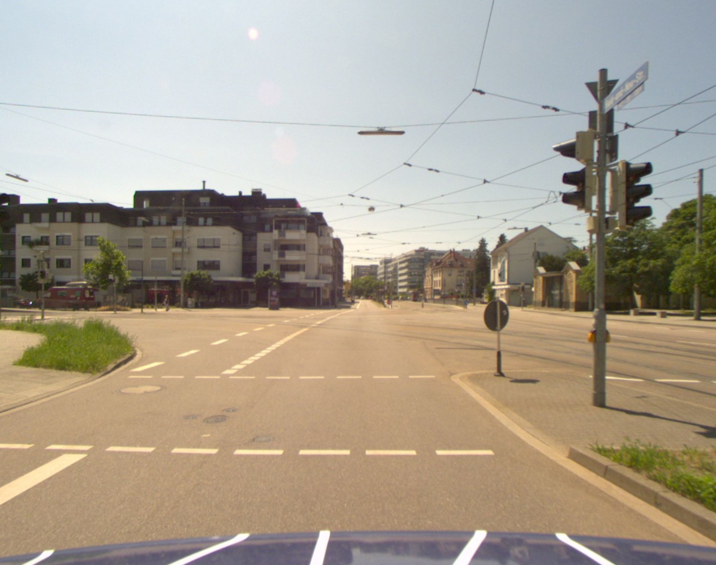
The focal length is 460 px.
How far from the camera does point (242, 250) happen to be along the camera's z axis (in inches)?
2434

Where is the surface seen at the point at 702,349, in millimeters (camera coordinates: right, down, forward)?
(11694, 2337, 16751)

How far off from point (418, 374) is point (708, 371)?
7.03m

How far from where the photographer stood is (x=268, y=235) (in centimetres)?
6285

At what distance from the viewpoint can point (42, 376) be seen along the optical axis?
884 cm

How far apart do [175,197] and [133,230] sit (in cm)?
710

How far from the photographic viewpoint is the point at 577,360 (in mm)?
13281

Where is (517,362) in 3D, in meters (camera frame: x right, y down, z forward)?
(4.20, 2.18, 12.72)

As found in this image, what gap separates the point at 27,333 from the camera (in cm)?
1739

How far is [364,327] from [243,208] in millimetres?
43258

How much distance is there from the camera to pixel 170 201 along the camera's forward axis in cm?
6001

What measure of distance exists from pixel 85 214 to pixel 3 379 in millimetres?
53370

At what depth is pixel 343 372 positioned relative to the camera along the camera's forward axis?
10672 millimetres

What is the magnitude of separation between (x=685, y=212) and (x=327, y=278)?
153 ft

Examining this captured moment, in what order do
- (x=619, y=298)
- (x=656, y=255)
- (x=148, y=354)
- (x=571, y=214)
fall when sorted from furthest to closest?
1. (x=619, y=298)
2. (x=656, y=255)
3. (x=148, y=354)
4. (x=571, y=214)

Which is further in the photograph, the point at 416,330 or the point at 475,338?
the point at 416,330

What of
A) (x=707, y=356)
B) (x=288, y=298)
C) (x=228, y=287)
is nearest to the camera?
(x=707, y=356)

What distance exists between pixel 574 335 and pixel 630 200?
1790 centimetres

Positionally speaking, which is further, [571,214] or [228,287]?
[228,287]

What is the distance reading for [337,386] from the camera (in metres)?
9.04

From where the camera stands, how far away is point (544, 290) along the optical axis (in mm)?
59641

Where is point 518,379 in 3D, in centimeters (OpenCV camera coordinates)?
(328, 204, 984)

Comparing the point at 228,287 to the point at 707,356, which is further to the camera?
the point at 228,287
